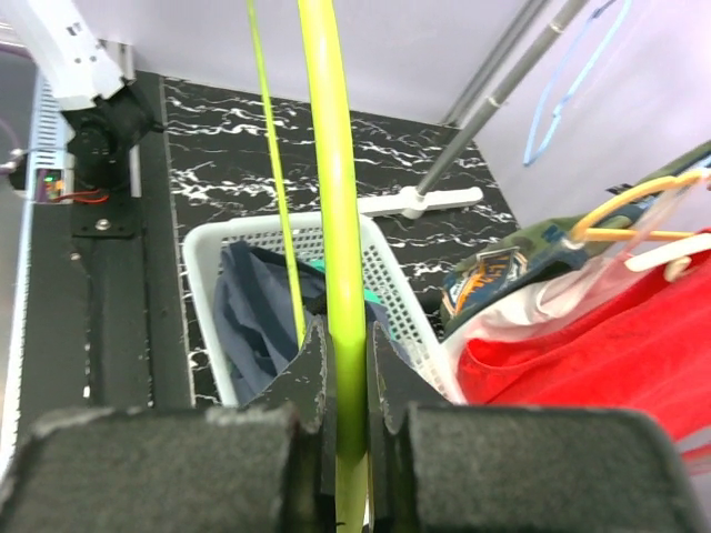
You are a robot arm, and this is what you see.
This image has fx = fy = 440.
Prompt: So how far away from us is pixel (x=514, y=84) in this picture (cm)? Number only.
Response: 60.2

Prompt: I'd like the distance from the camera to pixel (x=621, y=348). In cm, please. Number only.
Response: 37.2

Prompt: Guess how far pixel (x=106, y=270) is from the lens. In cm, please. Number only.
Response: 52.6

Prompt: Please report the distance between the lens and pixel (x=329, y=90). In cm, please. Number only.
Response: 10.9

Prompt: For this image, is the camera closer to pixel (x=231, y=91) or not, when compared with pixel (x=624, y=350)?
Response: No.

